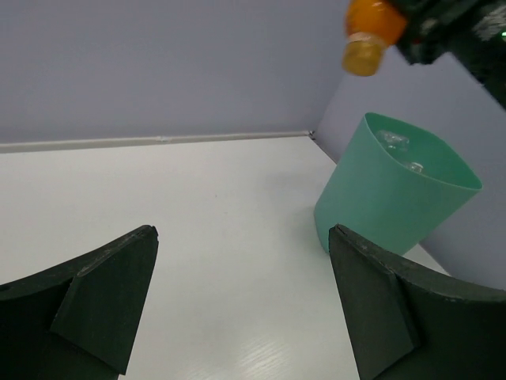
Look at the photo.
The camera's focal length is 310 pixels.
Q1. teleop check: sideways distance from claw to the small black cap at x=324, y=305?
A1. There isn't a small black cap in this view.

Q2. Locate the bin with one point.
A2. x=387, y=206

